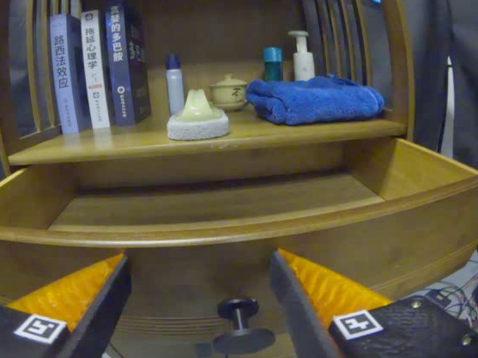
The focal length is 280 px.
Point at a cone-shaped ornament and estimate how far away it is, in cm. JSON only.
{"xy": [198, 118], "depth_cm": 32.2}
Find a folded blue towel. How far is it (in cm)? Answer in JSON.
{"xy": [315, 99], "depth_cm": 34.9}
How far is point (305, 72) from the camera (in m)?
0.561
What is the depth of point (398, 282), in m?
0.160
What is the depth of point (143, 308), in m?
0.152
